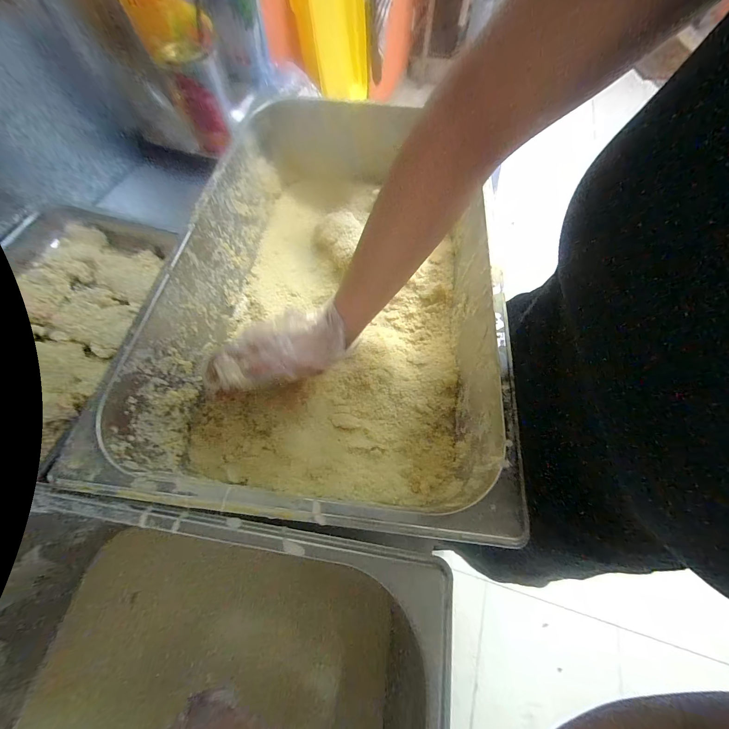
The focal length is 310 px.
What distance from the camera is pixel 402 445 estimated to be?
1.068 ft

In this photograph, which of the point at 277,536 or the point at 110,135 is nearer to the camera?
the point at 277,536

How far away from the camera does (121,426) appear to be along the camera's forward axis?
0.248 m

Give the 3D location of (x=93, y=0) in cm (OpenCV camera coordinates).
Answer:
(-38.1, -51.2, 44.1)

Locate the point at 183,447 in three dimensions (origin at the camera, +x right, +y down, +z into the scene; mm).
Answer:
(-180, 83, 312)

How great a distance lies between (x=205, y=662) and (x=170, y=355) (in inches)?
12.76

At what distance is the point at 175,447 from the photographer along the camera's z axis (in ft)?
0.996

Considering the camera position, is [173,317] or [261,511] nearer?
[261,511]

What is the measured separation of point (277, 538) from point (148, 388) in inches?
7.10

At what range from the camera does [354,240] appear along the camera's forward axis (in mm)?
433

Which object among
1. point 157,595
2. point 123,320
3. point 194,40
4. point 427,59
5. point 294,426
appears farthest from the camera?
point 427,59

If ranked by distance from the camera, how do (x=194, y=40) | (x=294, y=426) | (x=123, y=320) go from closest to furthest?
(x=294, y=426) < (x=123, y=320) < (x=194, y=40)

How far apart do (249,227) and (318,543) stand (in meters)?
0.399

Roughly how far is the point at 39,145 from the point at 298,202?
1.225 ft

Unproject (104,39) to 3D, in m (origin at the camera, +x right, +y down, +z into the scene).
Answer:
(-0.390, -0.488, 0.471)

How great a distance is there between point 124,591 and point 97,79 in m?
0.728

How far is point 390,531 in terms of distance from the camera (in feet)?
0.660

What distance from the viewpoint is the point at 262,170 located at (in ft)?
1.466

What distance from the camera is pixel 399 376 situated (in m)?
0.368

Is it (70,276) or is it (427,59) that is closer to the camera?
(70,276)

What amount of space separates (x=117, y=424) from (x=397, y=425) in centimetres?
24.8

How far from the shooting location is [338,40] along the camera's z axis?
0.934m

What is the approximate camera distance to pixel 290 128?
451 millimetres
